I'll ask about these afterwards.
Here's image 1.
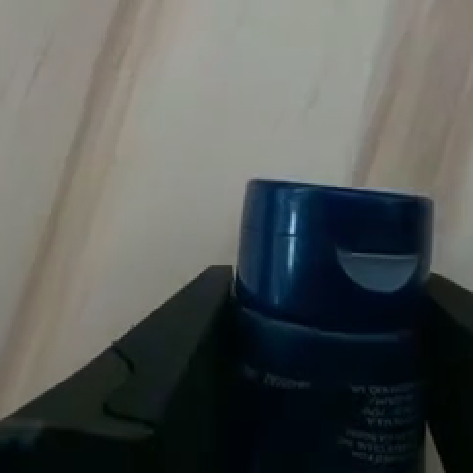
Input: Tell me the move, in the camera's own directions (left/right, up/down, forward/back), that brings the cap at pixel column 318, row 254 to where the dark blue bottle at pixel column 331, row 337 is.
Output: right 2mm, down 11mm and back 1mm
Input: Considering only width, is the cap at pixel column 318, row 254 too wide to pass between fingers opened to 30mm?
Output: no
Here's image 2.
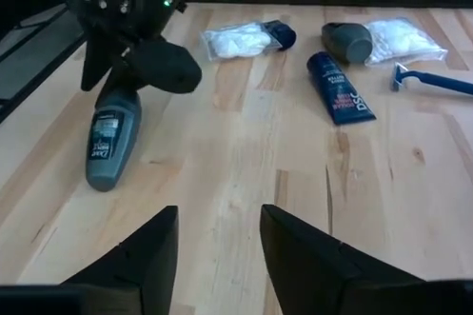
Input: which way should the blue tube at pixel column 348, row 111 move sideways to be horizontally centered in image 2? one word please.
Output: left
